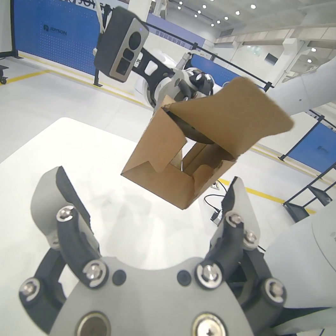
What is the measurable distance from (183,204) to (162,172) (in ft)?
0.158

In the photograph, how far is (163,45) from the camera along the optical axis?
234.0 centimetres

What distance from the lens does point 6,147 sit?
39.95 inches

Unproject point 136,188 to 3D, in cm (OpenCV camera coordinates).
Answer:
(-10.1, 6.4, 48.1)

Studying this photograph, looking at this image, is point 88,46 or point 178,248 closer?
point 178,248

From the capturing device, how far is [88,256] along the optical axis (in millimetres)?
60

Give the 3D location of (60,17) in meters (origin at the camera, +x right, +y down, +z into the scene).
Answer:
(-1.634, -2.340, 2.033)

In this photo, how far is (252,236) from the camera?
0.266ft

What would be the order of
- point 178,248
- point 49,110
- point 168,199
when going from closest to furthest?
point 168,199 → point 178,248 → point 49,110

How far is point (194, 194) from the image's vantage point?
0.160 m

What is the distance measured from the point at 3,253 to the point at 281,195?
284.6cm

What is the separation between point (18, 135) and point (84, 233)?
1661 millimetres

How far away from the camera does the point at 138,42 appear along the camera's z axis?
0.166 m

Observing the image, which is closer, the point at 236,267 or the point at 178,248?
the point at 236,267

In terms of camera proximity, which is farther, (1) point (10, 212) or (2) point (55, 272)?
(1) point (10, 212)

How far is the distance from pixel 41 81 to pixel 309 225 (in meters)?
3.072

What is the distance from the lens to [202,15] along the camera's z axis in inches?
187.14

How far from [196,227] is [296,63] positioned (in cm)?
617.3

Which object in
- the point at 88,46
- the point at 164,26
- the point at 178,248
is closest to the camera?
the point at 178,248

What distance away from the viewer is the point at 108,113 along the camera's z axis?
2.064 metres

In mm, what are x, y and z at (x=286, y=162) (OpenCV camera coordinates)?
(2707, -128, 3608)

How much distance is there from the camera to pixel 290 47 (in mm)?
4099

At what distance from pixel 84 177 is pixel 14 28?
3.677 m
